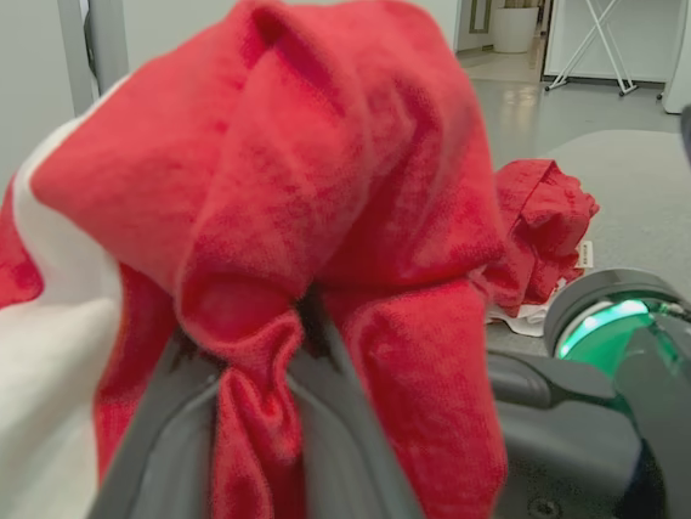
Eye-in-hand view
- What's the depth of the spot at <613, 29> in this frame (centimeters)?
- 386.9cm.
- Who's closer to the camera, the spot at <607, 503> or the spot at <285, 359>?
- The spot at <285, 359>.
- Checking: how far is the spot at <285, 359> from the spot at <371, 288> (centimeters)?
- 2.2cm.
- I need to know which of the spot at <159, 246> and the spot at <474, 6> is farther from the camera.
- The spot at <474, 6>.
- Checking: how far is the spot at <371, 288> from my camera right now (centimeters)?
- 9.4cm.
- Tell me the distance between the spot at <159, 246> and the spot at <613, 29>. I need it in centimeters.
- 434.8cm.
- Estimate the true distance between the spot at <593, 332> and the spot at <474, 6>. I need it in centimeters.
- 509.4cm.
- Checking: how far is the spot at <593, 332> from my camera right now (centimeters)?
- 17.0cm.
